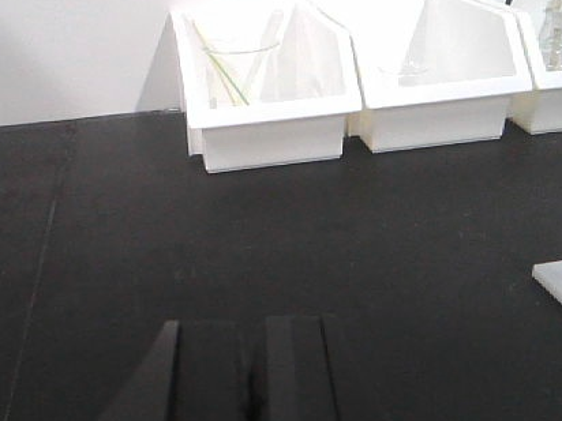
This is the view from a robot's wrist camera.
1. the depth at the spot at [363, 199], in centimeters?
55.9
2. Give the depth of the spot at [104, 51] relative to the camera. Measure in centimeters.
75.3
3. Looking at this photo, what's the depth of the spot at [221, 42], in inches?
30.1
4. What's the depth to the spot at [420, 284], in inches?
17.6
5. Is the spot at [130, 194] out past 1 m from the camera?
no
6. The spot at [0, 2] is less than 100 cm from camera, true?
yes
